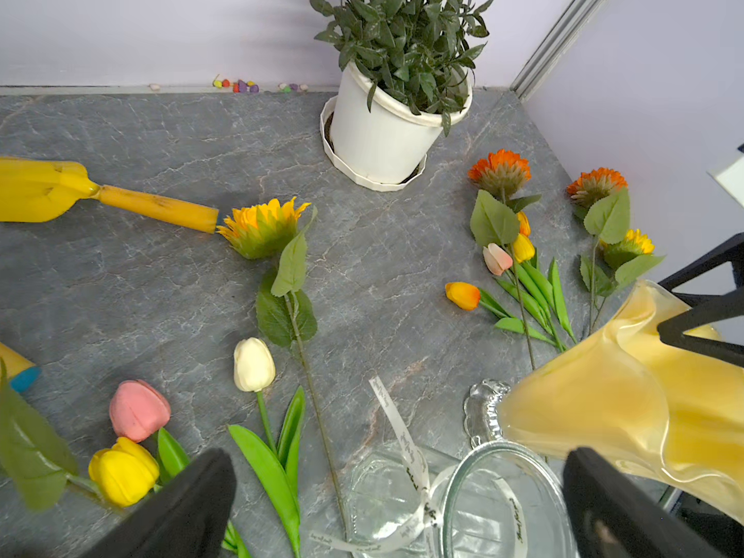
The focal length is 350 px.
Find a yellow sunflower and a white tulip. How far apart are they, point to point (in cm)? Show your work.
Yellow sunflower: at (259, 230), depth ≈ 34.0 cm
White tulip: at (252, 356), depth ≈ 31.2 cm
Offset in the image plane ≈ 11.0 cm
Depth offset = 34.0 − 31.2 = 2.8 cm
Total distance = √(offset in the image plane² + depth offset²) = √(11.0² + 2.8²) = 11.4 cm
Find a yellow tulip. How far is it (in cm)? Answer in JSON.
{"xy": [121, 466], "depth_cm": 24.9}
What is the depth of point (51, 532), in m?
0.247
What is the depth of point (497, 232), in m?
0.525
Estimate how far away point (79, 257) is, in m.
0.320
